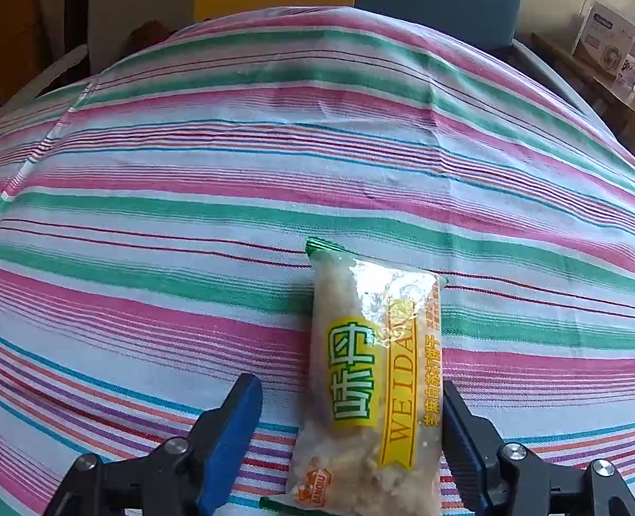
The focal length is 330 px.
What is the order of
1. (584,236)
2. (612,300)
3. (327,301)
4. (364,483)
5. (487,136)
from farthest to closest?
(487,136), (584,236), (612,300), (327,301), (364,483)

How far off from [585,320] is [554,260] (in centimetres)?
3.9

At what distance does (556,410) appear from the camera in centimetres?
10.1

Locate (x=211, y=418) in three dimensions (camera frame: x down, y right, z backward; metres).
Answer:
(0.045, -0.032, -0.083)

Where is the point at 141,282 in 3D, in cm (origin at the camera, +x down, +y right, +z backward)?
(1.0, -8.1, -13.4)

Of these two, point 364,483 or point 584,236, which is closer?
point 364,483

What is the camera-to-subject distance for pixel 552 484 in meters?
0.051

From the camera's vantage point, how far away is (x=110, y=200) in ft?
0.543

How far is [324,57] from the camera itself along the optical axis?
218 millimetres

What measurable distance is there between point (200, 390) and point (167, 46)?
308 mm

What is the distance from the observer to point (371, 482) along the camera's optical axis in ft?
0.252

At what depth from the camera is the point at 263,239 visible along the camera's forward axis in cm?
15.0

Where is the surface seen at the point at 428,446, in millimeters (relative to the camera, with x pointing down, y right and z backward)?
(57, 33, -83)

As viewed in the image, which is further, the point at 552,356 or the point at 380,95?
the point at 380,95

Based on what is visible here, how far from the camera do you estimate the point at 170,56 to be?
0.244 m

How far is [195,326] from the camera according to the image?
124mm

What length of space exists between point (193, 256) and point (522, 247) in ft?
0.551

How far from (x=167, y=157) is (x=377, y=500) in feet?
0.679

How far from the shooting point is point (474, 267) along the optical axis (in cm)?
14.4

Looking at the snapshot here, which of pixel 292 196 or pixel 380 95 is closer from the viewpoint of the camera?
pixel 292 196

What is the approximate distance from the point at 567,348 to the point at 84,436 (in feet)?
0.718

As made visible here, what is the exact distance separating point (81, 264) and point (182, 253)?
0.062 meters

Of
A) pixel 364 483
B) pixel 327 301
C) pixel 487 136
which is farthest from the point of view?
pixel 487 136
